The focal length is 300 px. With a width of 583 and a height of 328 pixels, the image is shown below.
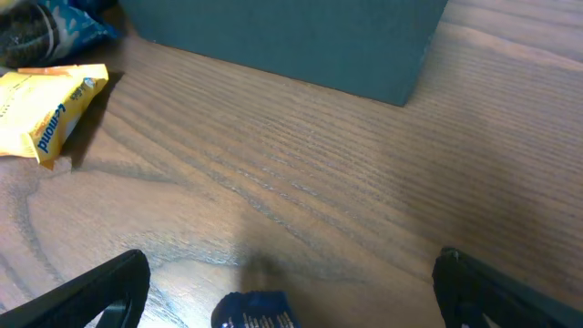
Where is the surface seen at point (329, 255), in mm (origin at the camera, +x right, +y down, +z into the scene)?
(20, 46, 146)

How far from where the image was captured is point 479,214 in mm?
151

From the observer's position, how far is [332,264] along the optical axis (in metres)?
0.144

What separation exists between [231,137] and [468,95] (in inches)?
6.01

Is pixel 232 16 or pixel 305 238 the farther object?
pixel 232 16

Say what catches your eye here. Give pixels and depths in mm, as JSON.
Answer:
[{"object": "small blue packet", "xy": [260, 312], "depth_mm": 117}]

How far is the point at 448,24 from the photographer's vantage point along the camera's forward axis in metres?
0.220

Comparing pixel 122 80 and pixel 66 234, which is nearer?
pixel 66 234

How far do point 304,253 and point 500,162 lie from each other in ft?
0.397

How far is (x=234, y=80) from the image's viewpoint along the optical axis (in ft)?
0.670

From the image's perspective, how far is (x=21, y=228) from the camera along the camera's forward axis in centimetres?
16.2

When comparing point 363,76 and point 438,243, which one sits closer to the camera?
point 438,243

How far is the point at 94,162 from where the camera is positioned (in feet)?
0.589

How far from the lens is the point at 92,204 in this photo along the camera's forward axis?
16.6cm

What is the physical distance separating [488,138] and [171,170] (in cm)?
18.7

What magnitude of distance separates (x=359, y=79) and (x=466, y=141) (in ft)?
0.238

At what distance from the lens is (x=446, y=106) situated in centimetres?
18.4

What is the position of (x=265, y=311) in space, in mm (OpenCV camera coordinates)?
(-9, 60, 119)
